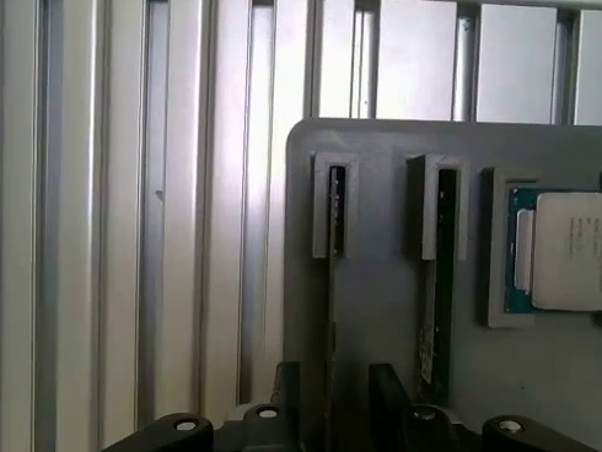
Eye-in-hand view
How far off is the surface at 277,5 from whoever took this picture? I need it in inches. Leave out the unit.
7.3
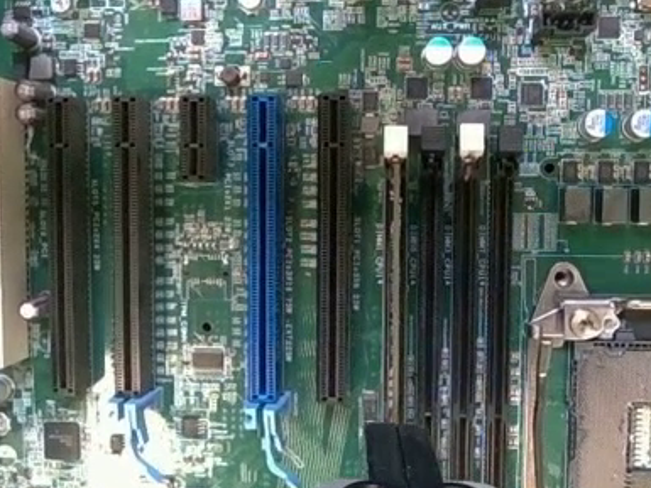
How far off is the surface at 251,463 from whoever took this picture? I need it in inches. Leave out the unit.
8.2
